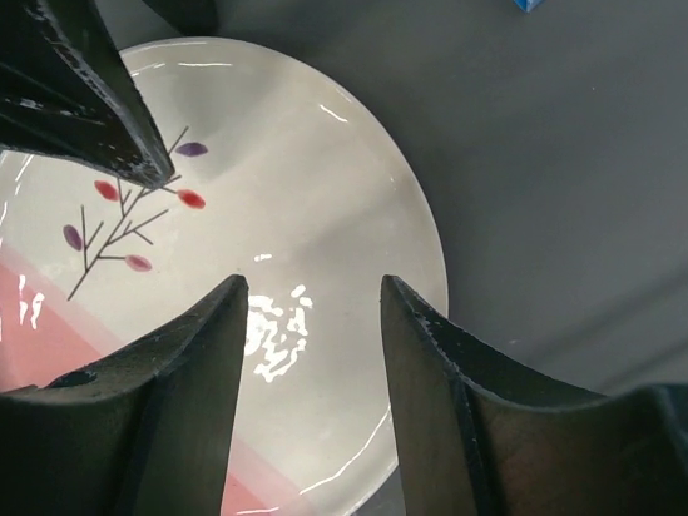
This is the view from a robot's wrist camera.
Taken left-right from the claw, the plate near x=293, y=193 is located 0.4 inches left.
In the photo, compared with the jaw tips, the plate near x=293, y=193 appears higher.
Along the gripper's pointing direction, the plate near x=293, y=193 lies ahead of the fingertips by 2.2 inches.
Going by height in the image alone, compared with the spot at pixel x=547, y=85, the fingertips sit lower.
